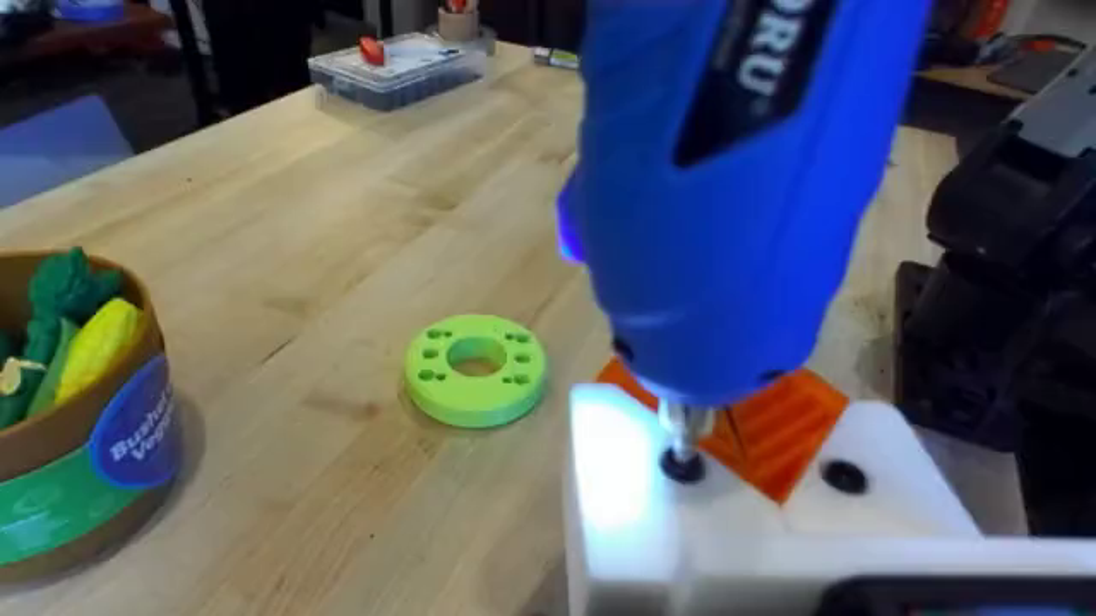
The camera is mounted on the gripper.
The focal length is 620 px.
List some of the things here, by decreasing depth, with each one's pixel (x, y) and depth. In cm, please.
1. orange plastic part: [372, 50]; 77.4 cm
2. clear plastic box: [416, 67]; 77.2 cm
3. green plastic ring: [463, 370]; 40.5 cm
4. green toy broccoli: [62, 286]; 27.3 cm
5. yellow toy corn: [112, 329]; 27.0 cm
6. green plastic ring: [57, 503]; 25.6 cm
7. toy vegetable basket: [91, 435]; 25.3 cm

